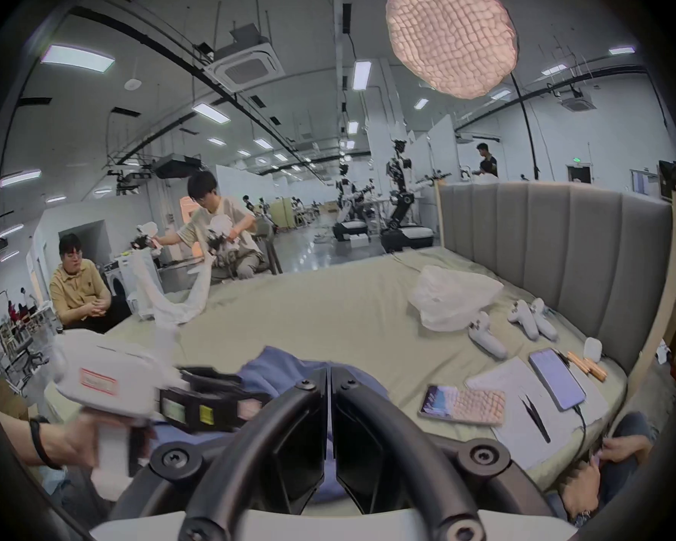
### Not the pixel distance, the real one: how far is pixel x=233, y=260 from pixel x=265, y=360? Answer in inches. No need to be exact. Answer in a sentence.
Pixel x=233, y=260 and pixel x=265, y=360 sit about 46 in from each other.

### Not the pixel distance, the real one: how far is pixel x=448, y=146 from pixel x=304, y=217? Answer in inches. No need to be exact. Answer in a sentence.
Pixel x=448, y=146 and pixel x=304, y=217 sit about 217 in from each other.

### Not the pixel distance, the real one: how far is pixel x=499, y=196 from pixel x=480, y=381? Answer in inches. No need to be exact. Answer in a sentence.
Pixel x=499, y=196 and pixel x=480, y=381 sit about 24 in from each other.

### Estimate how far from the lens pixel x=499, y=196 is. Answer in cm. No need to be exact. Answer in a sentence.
The z-distance from the camera to pixel x=499, y=196 is 60 cm.

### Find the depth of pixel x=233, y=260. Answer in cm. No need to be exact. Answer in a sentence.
From where the picture was taken, pixel x=233, y=260 is about 147 cm away.

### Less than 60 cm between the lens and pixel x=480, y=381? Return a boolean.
True

